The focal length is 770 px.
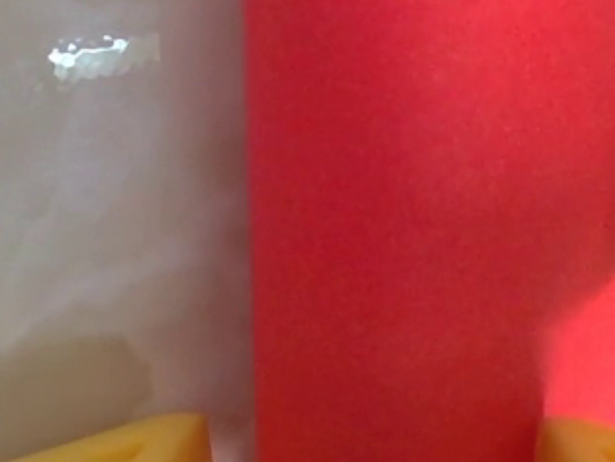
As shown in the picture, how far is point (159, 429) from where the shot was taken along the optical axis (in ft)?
0.28

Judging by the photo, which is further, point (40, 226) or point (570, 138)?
point (570, 138)

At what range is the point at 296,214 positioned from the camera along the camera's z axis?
0.09 m

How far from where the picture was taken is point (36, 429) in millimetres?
88

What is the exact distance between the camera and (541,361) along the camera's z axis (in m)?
0.11

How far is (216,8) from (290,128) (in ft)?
0.05

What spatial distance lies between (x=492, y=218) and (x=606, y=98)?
0.03m

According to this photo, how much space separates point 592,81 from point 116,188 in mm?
67

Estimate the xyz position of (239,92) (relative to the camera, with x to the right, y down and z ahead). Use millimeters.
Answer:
(-8, -16, 89)

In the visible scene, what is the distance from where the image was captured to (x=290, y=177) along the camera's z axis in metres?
0.09

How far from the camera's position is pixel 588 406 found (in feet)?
0.39

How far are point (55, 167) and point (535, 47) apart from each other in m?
0.06

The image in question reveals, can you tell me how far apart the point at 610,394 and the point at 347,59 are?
2.90 inches

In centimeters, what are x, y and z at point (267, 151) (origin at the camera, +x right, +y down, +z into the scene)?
(-0.4, -0.9, 8.7)

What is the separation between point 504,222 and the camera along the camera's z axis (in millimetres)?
101

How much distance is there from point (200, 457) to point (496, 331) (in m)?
0.04

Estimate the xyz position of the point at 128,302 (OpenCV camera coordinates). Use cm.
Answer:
(-2.0, 0.8, 9.0)

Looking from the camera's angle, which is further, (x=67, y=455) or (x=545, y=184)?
(x=545, y=184)

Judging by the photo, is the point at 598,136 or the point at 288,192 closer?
the point at 288,192

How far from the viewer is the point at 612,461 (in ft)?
0.25

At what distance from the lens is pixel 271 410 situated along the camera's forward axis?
0.10 metres
